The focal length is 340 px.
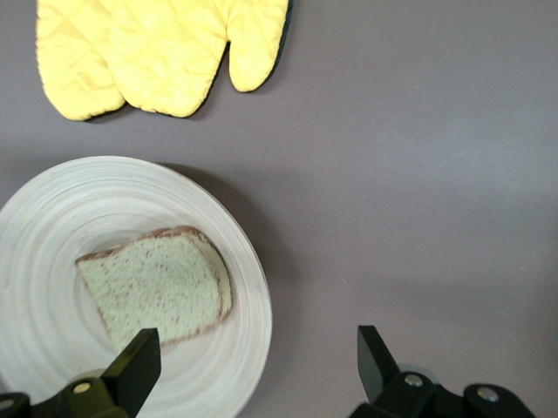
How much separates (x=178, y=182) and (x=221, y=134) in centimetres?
6.8

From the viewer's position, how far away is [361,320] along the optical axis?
0.336 m

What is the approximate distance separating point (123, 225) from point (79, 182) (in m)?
0.054

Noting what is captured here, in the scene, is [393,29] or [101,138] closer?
[393,29]

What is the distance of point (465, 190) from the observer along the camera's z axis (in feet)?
1.016

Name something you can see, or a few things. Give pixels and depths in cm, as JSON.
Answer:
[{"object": "bread", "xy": [162, 283], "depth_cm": 31.1}, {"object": "plate", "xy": [236, 261], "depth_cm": 30.2}]

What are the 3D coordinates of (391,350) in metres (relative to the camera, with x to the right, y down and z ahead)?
(0.110, 0.140, 0.336)

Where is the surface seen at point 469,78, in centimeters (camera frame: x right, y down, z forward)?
(16.8, -11.8, 29.8)

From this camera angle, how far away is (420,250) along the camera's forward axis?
0.321 m

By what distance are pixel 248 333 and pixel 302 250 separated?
9.4 centimetres

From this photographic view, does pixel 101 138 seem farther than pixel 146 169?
Yes

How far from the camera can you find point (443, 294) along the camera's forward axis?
323 mm

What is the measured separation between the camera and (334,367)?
0.345 meters

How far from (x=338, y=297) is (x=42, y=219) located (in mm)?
292

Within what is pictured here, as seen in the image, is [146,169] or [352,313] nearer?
[146,169]

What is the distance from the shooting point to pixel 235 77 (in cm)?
30.4

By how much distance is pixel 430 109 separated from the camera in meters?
0.305

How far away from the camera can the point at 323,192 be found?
324 millimetres
